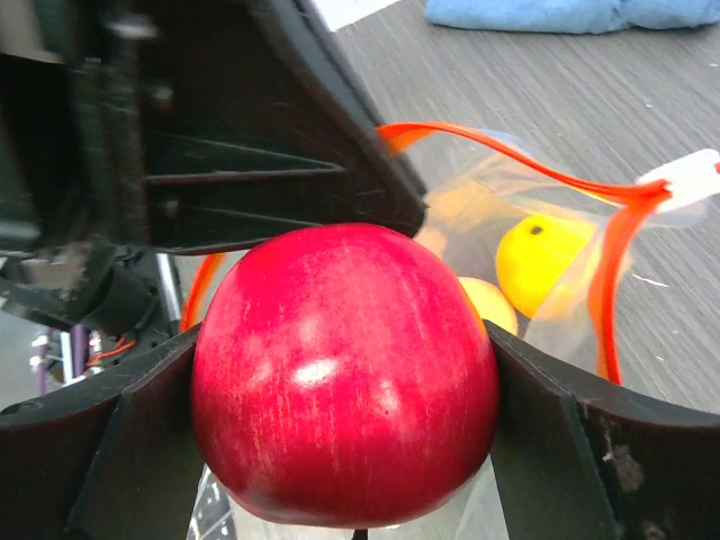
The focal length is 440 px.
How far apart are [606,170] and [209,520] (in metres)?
0.443

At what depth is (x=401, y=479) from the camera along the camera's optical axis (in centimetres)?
8.5

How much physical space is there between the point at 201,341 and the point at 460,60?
1.537 feet

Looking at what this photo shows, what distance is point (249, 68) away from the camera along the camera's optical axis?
91mm

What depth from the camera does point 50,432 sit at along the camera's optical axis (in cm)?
6.3

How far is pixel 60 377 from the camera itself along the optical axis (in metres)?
0.424

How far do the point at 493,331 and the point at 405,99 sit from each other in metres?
0.396

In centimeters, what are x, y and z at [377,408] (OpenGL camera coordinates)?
(0.4, -2.5, -8.3)

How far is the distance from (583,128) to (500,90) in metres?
0.091

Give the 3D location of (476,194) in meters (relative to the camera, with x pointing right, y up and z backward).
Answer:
(0.112, 0.074, -0.405)

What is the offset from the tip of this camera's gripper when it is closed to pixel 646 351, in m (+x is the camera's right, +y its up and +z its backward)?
(0.218, -0.039, -0.174)

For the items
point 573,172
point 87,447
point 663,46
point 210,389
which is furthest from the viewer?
point 663,46

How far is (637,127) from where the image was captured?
39.6cm

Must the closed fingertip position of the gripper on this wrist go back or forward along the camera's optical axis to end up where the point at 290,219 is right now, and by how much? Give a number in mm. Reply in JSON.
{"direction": "back", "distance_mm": 23}

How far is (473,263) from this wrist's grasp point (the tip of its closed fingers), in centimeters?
25.4

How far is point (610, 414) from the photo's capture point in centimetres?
6.9

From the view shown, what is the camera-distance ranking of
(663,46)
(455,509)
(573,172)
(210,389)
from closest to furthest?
(210,389)
(455,509)
(573,172)
(663,46)

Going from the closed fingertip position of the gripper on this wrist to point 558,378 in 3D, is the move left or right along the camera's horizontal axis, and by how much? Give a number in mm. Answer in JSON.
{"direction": "right", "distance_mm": 45}

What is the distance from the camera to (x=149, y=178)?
0.095m

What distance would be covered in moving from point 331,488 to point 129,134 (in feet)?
0.253

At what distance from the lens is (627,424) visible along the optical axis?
2.51 inches

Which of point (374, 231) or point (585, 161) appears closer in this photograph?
point (374, 231)

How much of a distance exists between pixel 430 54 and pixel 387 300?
18.60 inches

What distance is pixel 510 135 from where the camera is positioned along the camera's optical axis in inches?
16.62

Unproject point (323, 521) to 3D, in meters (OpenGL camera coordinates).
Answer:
(-0.006, -0.048, -0.086)

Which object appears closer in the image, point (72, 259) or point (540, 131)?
point (72, 259)

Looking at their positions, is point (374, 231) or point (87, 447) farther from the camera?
point (374, 231)
